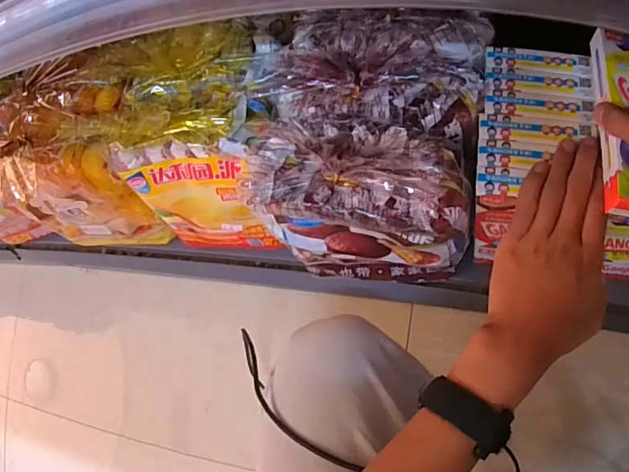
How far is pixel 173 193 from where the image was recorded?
471mm

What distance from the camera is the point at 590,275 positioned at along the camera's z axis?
296 mm

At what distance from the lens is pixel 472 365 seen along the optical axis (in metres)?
0.29

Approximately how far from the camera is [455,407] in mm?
278

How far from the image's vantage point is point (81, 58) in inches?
17.12

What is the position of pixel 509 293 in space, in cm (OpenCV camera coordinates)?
(13.0, 3.6, 31.1)

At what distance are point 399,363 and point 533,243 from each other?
178mm

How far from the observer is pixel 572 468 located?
1.793 feet

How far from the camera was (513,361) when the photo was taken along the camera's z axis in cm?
28.3

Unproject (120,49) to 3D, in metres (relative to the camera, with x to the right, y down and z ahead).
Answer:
(-0.168, -0.164, 0.379)

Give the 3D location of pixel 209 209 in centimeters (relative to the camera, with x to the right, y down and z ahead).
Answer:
(-10.3, -2.8, 48.0)

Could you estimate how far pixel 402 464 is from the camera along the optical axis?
0.26 metres

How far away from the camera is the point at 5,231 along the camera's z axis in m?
0.65
